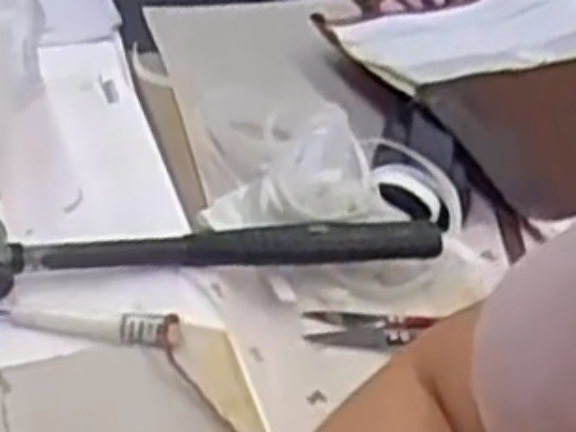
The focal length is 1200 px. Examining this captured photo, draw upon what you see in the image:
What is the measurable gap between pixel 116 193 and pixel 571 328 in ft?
1.135

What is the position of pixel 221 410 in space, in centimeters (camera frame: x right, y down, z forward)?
(-2.8, 8.3, 51.6)

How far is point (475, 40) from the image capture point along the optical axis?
2.676 ft

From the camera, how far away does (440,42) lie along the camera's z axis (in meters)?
0.803

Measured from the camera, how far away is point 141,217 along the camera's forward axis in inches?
26.17

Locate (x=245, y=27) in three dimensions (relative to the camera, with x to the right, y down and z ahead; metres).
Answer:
(-0.031, -0.133, 0.875)

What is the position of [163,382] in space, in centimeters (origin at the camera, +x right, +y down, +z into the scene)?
(-5.3, 7.2, 51.5)

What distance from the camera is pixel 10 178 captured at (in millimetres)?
609

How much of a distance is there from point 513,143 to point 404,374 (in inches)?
12.54

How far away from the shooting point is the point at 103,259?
0.577m

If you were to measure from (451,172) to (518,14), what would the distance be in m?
0.214

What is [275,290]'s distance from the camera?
0.597 meters

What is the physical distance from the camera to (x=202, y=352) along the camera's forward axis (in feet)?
1.762

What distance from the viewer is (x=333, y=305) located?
2.001 feet

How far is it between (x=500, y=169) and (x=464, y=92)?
7.3 cm

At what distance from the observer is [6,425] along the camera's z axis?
1.622 ft
